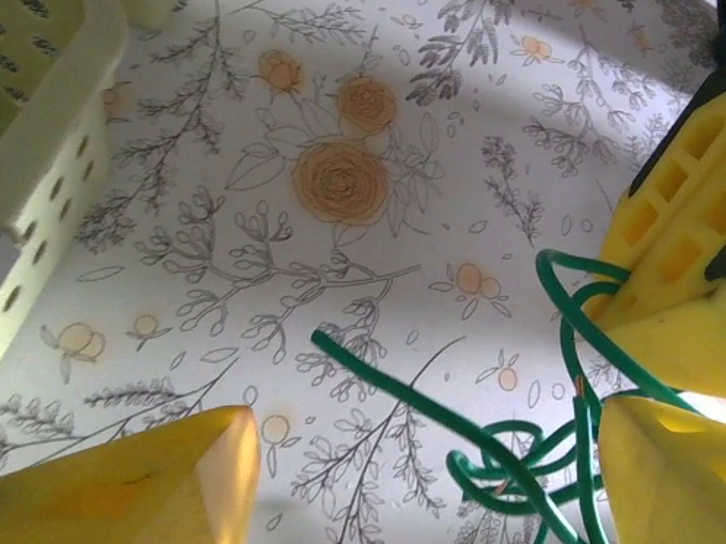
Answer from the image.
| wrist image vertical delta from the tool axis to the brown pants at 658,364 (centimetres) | not found |
